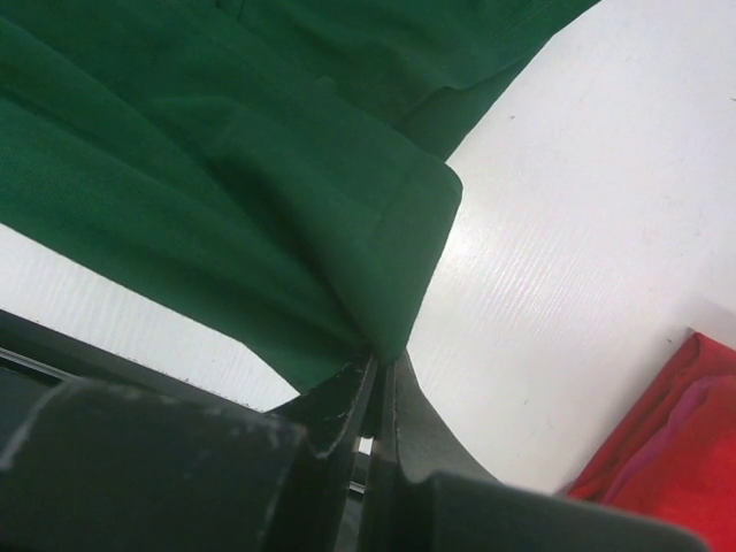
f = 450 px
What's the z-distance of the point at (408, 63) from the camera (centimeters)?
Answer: Around 26 cm.
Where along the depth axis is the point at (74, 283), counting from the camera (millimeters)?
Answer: The point at (74, 283) sits about 266 mm away.
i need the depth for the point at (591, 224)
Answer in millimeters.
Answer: Looks like 307 mm.
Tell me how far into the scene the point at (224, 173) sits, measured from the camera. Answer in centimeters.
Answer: Close to 24 cm.
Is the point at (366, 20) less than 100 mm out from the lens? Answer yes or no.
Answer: No
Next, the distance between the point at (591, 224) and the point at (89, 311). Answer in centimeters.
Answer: Somewhere around 34 cm.
